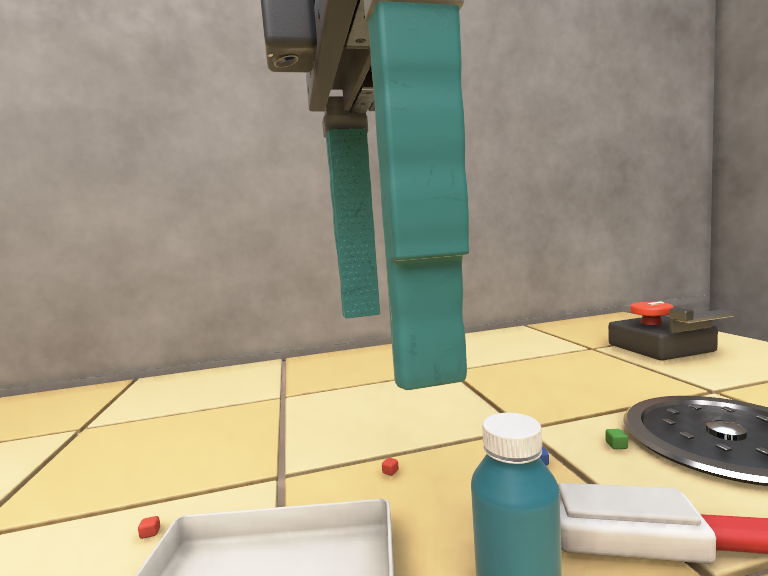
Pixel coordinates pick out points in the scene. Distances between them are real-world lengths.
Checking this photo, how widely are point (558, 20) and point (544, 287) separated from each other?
25.89 inches

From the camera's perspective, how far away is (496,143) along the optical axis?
40.44 inches

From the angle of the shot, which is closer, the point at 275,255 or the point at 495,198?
the point at 275,255

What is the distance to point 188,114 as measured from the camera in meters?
0.869

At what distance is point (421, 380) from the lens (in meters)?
0.140

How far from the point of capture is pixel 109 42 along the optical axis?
0.824 m

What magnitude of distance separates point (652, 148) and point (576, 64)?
12.27 inches

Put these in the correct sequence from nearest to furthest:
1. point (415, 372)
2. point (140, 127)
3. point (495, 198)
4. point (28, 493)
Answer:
point (415, 372), point (28, 493), point (140, 127), point (495, 198)

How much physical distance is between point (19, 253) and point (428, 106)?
101.3 centimetres

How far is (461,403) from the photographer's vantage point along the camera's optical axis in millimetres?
637

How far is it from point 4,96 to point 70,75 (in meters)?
0.122

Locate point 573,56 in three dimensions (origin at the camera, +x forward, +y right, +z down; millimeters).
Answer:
(1048, 473, -577)

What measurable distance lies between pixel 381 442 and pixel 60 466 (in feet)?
1.360

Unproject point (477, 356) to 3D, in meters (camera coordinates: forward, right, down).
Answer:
(0.861, 0.191, 0.140)

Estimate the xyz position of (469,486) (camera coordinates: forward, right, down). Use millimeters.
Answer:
(431, 88, 204)

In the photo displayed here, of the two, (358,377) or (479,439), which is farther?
(358,377)

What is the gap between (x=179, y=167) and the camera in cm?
87.5

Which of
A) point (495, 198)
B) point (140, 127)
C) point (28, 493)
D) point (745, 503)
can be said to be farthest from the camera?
point (495, 198)

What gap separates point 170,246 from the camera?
0.888 meters

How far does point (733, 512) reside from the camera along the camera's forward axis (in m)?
0.365

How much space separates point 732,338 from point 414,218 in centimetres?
100.4

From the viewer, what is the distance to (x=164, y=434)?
611 millimetres

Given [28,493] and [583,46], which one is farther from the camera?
[583,46]
